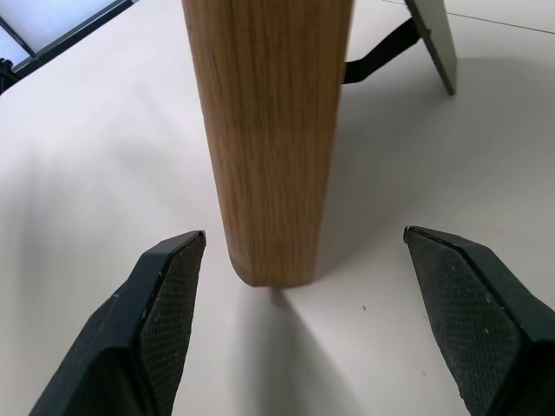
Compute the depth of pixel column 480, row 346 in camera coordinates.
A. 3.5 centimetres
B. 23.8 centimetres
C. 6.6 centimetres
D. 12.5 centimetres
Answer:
C.
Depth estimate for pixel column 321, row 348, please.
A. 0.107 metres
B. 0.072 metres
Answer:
A.
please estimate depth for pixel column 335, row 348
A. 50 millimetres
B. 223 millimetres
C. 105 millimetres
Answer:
C.
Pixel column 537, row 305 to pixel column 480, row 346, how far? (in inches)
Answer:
0.5 inches.
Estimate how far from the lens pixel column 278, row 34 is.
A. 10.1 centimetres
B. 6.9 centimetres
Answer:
B.
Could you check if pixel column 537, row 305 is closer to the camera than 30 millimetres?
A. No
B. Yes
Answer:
A.
